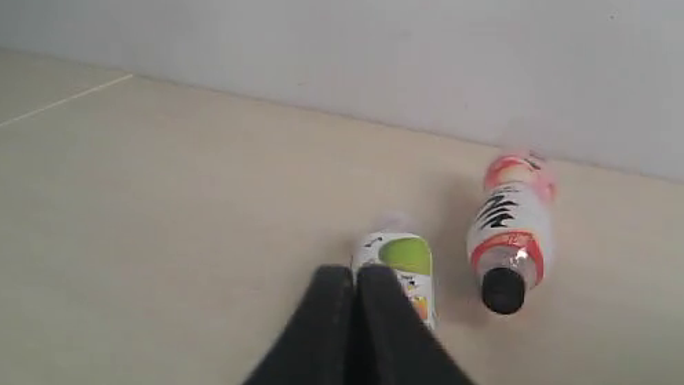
- Confirm or deny: the black cap is wider than 14 mm. Reply YES or NO.
= YES
- How far away from the viewer does the black cap sit (millimetres)? No need to be exact. Number only.
= 489
